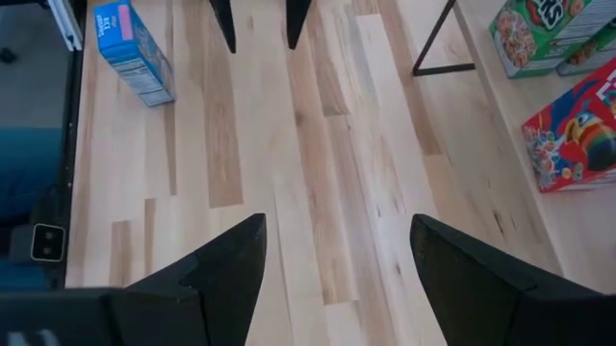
[INFO] range to the shelf leg @ column 425, row 50: 45.0 centimetres.
[INFO] pixel column 477, row 321 z distance from camera: 7.0 centimetres.
[INFO] estimated depth of the loose blue box @ column 135, row 53: 37.4 centimetres.
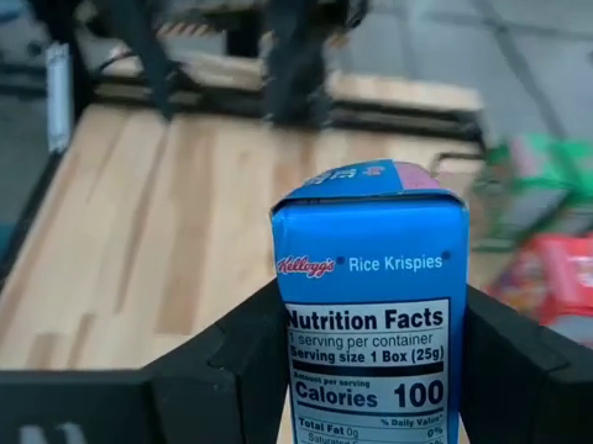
[INFO] range to the nutrition panel @ column 372, row 369: 8.7 centimetres.
[INFO] pixel column 167, row 337 z distance from camera: 50.4 centimetres.
[INFO] estimated depth of pixel column 45, row 85: 71.9 centimetres.
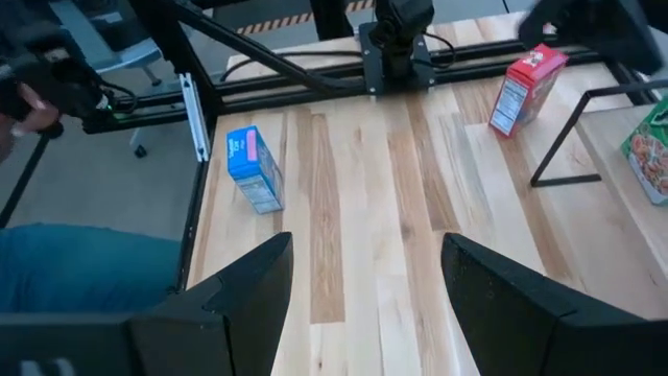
[INFO] range to the loose red box @ column 527, row 88: 46.0 centimetres.
[INFO] pixel column 595, row 341 z distance from camera: 5.0 centimetres.
[INFO] estimated depth of pixel column 194, row 91: 60.1 centimetres.
